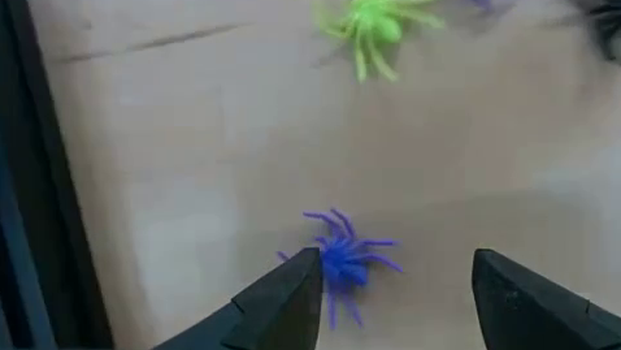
Q1. For reaching the black spider located at (619,7), does the purple spider located at (348,256) go up or down in the picture?
A1. up

Q2. Down or up — which way should the gripper shift in the frame to retreat from the yellow-green spider located at (368,26)?
A2. down

Q3. Would moving the gripper left take it away from the purple spider located at (348,256)?
A3. No

Q4. Does the gripper undershoot the purple spider located at (348,256) with its fingertips when it advances 30 millimetres in its pointing direction?
A4. No

Q5. With the black spider located at (619,7) as the goal, is the required motion of the yellow-green spider located at (368,26) to the left or to the right in the image?
A5. right

